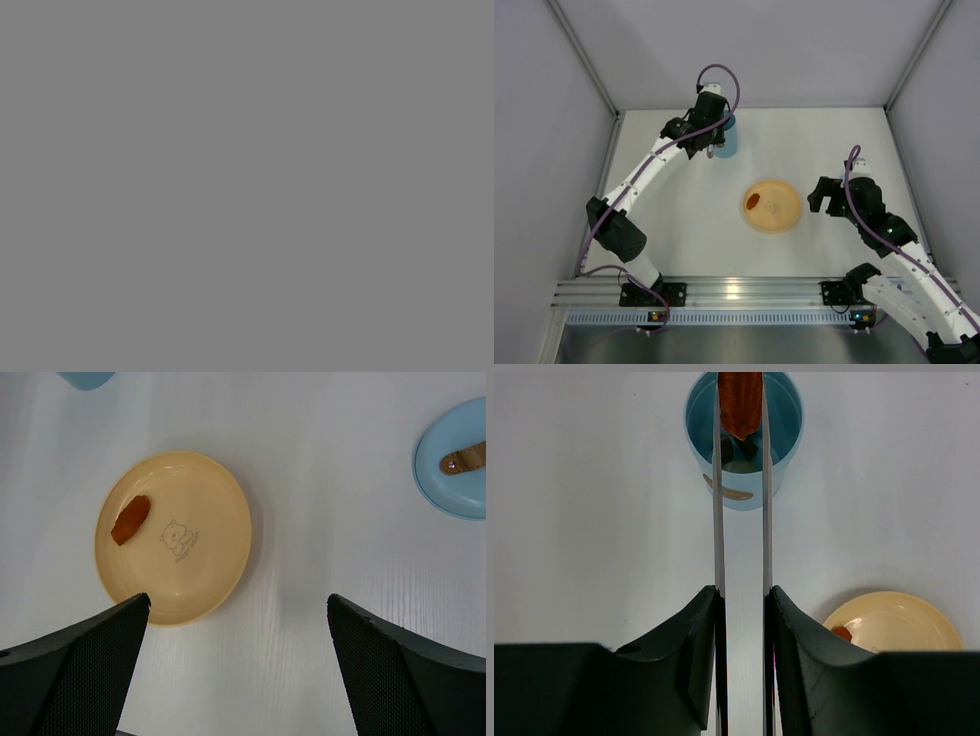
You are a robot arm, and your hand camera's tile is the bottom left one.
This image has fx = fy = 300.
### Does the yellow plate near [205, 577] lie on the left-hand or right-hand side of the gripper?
Left.

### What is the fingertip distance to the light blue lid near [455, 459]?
About 23.5 centimeters.

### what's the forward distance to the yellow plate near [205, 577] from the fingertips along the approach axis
About 11.7 centimeters.

